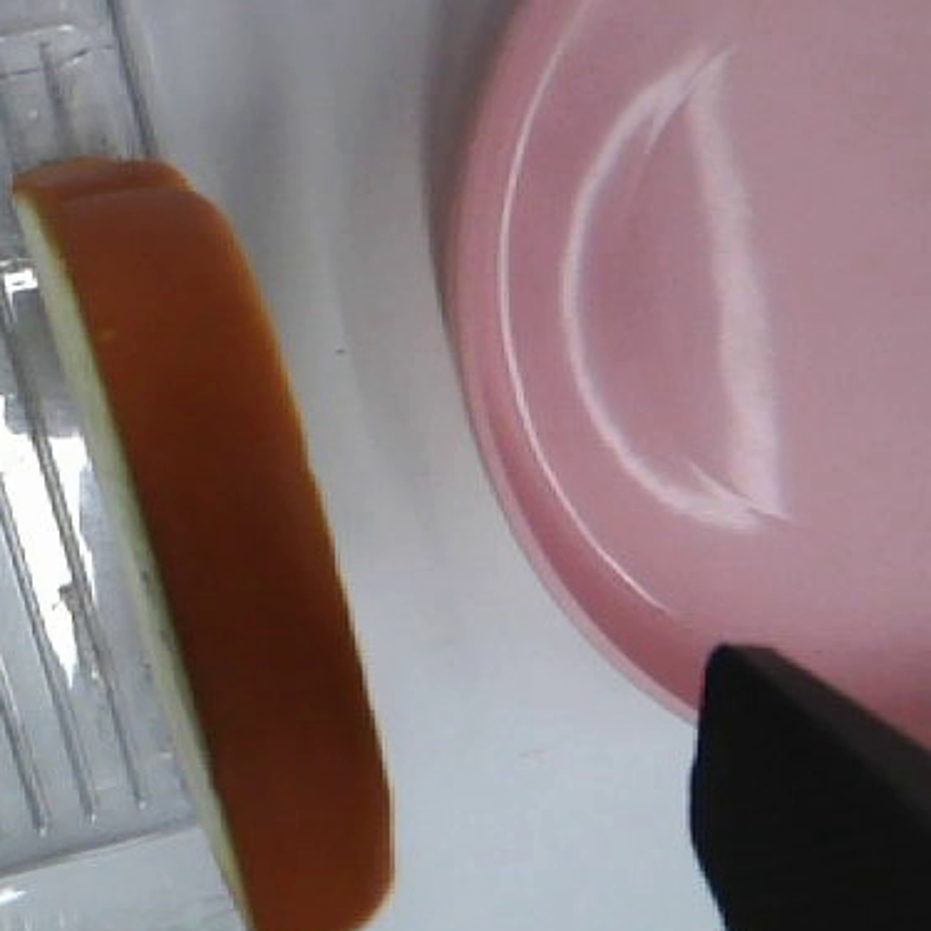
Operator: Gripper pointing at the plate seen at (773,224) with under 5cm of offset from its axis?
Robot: no
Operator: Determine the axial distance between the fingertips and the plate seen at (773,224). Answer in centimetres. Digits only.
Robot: 15.5
